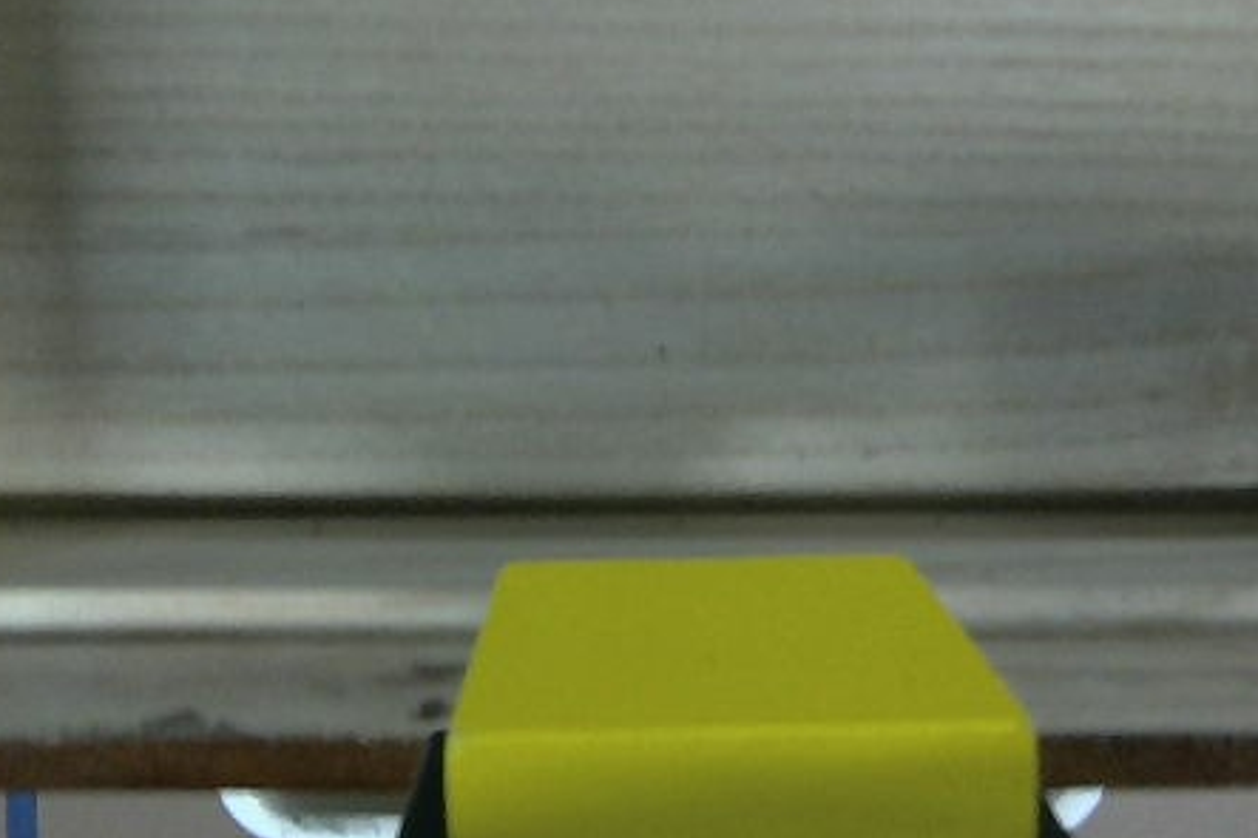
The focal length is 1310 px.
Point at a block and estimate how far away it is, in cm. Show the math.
Location: (742, 779)
Opposite edges: (447, 778), (1037, 778)
Apparent size = 1037 - 447 = 590 px
Real size ≈ 5.3 cm
Distance from the camera = focal length × real size / apparent size = 1310 × 5.3 / 590 = 11.8 cm
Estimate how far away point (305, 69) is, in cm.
24.1
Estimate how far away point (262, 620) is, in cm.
22.6
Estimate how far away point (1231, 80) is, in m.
0.244
